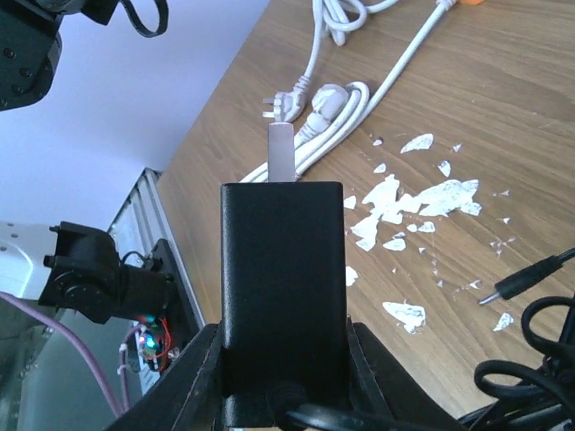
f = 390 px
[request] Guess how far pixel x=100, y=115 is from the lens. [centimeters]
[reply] about 63.5 centimeters
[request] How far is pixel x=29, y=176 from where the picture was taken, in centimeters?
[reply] about 64.3 centimeters
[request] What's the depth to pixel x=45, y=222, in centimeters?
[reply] about 70.1 centimeters
